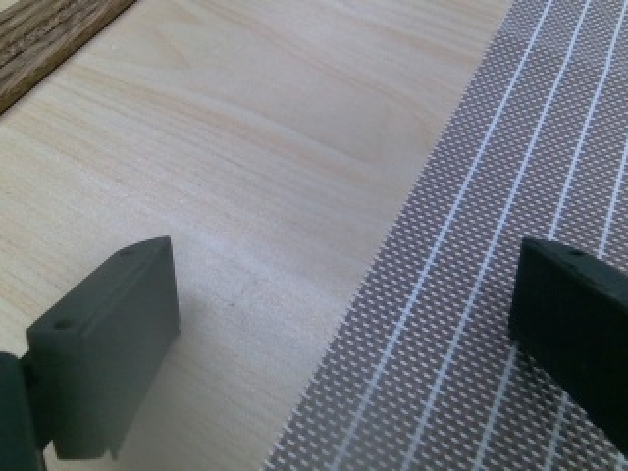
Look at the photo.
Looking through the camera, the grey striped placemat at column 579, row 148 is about 0.128 m away.
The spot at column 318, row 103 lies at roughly 0.136 m from the camera.
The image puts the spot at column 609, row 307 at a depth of 0.065 m.
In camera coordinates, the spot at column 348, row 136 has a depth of 0.130 m.
